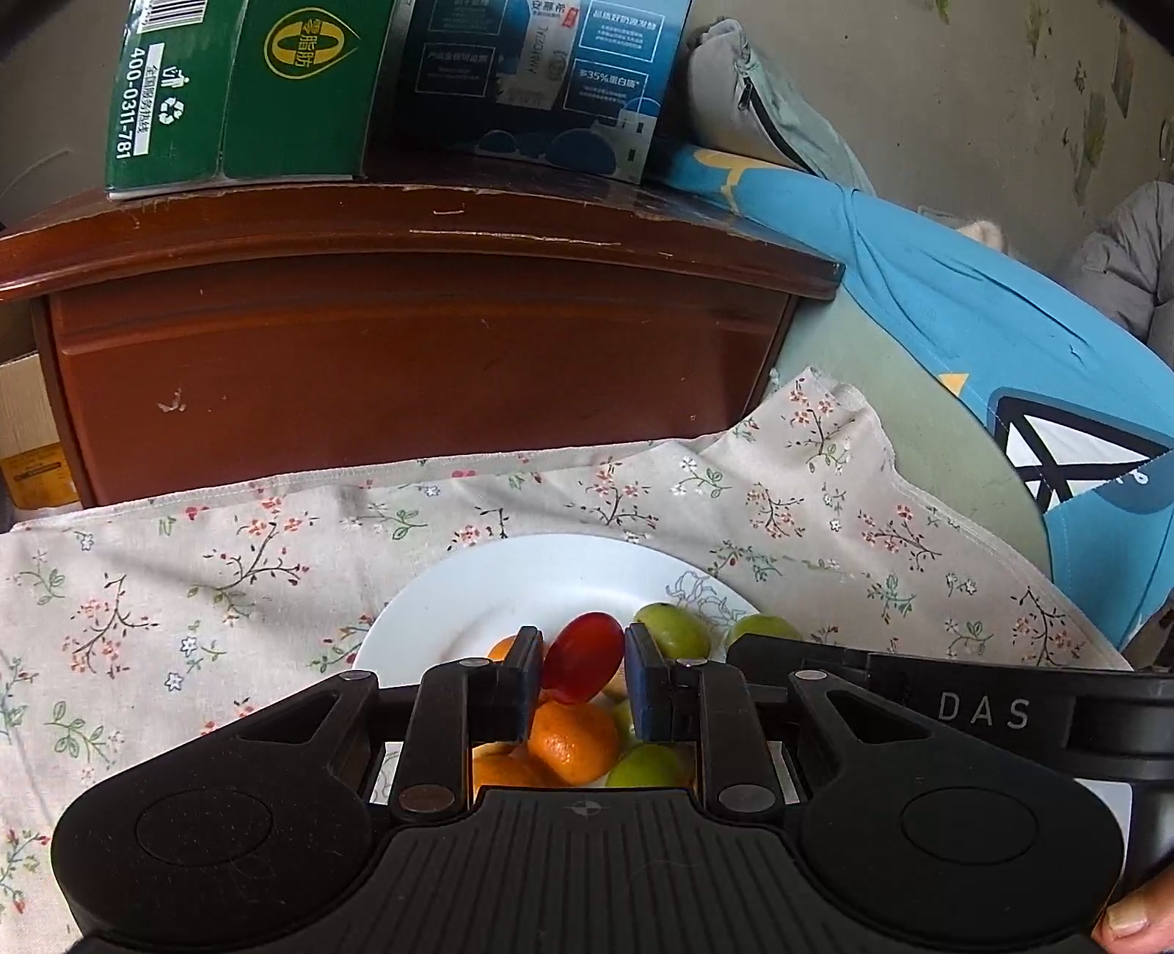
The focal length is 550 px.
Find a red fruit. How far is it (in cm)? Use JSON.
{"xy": [582, 658], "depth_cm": 14.4}
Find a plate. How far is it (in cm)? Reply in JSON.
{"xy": [469, 587], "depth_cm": 23.8}
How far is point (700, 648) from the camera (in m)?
0.225
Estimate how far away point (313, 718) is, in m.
0.082
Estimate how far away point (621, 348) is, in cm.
30.6
